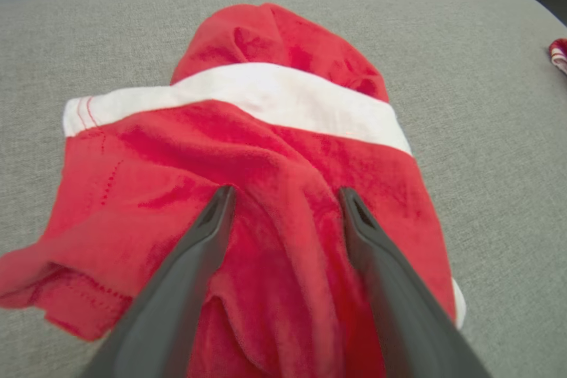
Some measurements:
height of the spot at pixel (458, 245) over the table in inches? 0.0 in
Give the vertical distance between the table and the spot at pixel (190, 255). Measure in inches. 2.1 in
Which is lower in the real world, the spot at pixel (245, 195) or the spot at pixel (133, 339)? The spot at pixel (245, 195)
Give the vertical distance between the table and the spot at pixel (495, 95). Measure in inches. 0.0 in
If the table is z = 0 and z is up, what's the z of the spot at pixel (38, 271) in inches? 1.1 in
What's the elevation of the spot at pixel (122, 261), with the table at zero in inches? 1.4 in
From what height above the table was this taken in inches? 5.3 in
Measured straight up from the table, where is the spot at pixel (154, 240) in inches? 1.4 in
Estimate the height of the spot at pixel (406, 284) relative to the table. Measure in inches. 2.7 in
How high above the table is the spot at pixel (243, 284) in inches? 1.2 in
